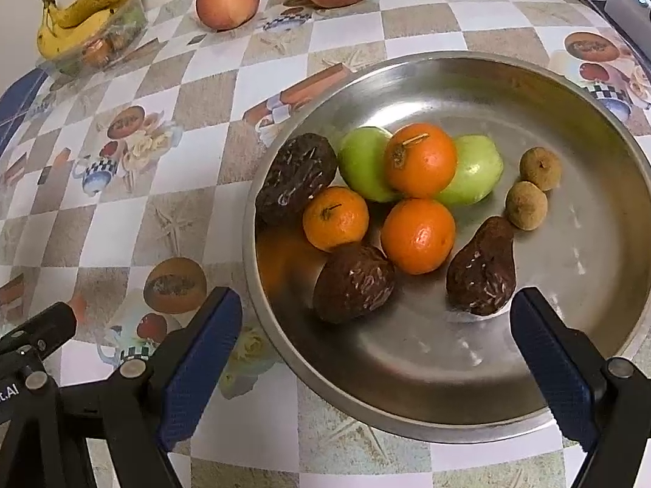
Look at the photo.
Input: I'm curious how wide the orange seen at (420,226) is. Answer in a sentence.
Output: I'd put it at 4 cm.
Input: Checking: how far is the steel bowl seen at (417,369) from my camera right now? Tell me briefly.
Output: Depth: 17 cm.
